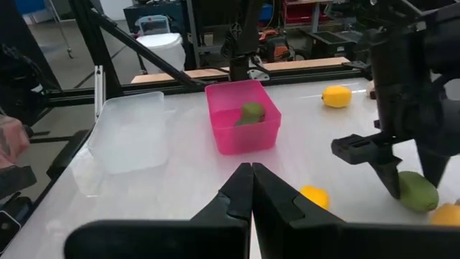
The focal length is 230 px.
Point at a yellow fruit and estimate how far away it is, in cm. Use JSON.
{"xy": [336, 93], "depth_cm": 52.4}
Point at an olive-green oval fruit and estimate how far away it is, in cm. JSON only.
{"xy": [419, 198], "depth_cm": 29.3}
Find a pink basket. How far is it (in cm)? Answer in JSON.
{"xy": [245, 139], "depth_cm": 41.3}
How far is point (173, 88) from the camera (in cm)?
67.0
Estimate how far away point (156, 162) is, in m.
0.425
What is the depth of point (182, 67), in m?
2.422
